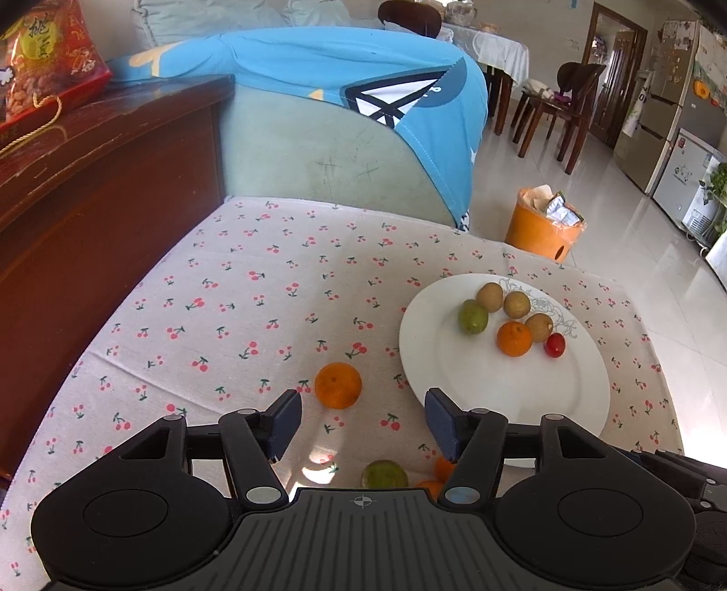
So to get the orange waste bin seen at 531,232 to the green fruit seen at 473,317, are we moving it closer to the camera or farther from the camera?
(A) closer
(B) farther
(A) closer
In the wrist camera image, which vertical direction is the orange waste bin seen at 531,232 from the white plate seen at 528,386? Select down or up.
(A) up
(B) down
(A) up
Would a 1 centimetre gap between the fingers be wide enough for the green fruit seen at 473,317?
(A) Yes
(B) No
(B) No
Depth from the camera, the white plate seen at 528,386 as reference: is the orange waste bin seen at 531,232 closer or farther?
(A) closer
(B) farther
(B) farther
